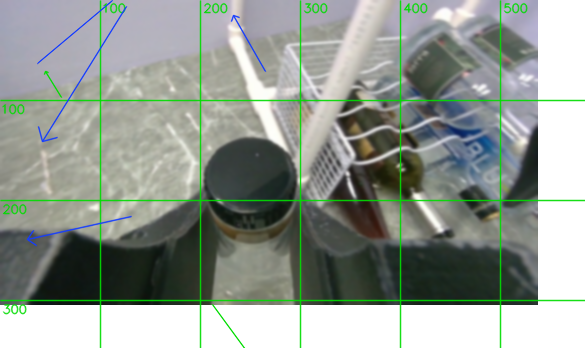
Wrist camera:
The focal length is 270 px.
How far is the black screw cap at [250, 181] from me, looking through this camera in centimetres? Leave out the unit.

8.9

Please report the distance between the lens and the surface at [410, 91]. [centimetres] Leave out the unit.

43.3

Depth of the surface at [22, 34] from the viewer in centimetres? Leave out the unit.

41.7

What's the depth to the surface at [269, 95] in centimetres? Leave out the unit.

49.8

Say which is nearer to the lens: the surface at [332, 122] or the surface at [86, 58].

surface at [332, 122]

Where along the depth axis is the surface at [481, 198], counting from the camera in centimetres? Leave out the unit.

39.1

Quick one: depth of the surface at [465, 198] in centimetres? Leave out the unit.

40.3

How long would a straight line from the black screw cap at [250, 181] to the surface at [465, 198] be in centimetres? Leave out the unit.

43.8

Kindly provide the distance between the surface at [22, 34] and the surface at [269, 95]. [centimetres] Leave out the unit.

39.7

